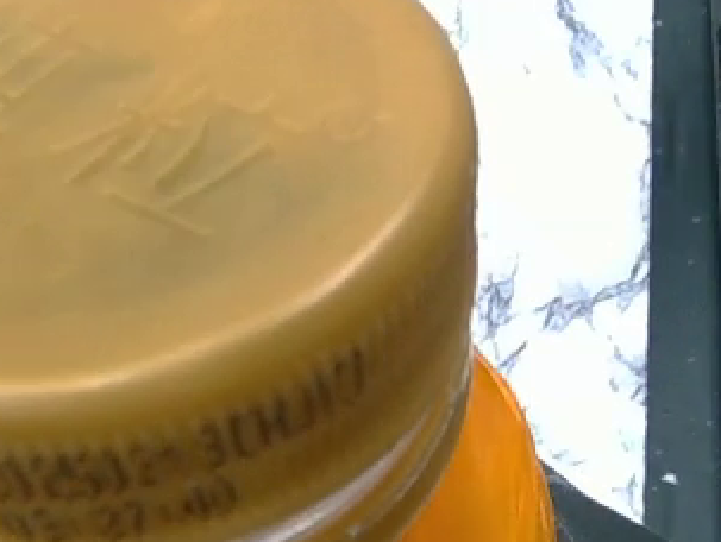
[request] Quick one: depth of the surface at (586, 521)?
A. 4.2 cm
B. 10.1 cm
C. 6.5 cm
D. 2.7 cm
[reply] B
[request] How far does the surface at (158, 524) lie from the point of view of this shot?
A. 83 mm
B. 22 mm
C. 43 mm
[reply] C
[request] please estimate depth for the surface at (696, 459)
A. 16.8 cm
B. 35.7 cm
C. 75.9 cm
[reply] B
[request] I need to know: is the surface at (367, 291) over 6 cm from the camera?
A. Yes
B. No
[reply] B
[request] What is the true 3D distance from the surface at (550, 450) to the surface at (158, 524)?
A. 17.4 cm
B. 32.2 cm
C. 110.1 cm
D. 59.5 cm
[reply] B
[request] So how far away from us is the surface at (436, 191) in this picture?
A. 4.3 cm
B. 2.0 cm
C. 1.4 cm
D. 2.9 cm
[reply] A
